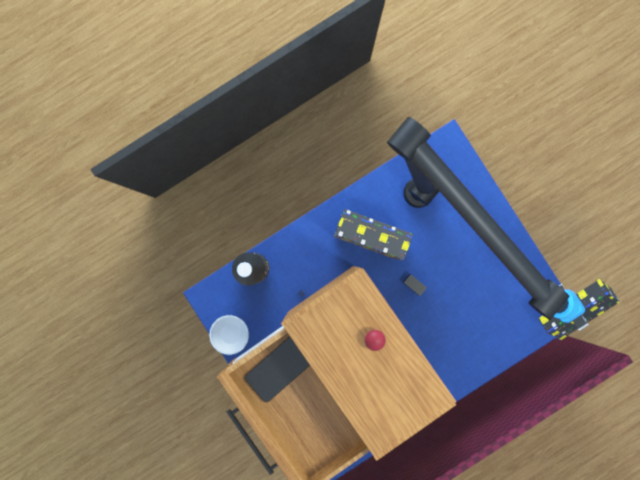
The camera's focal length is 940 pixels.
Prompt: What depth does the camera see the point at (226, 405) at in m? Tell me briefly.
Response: Somewhere near 3.00 metres.

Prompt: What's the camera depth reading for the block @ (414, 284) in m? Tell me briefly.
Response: The block @ (414, 284) sits about 2.28 metres away.

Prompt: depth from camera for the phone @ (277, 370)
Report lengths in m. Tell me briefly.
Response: The depth is 2.02 metres.

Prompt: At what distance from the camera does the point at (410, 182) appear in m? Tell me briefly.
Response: It's about 2.29 metres away.

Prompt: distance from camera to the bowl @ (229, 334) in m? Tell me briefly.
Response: It's about 2.32 metres away.

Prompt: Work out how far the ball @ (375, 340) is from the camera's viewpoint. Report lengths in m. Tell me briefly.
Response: Depth: 1.85 metres.

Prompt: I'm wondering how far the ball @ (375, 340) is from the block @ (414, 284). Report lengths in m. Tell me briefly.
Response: Around 0.46 metres, point to point.

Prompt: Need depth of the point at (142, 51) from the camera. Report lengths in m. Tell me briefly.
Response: 3.03 metres from the camera.

